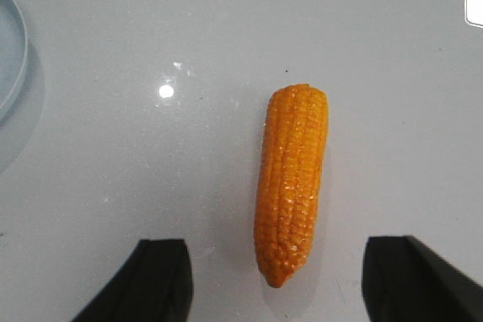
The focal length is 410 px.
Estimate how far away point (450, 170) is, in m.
0.31
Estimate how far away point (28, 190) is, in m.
0.28
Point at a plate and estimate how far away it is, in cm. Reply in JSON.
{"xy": [13, 38], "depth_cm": 32.6}
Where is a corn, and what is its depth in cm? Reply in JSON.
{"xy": [297, 118], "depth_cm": 27.0}
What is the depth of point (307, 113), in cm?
27.2
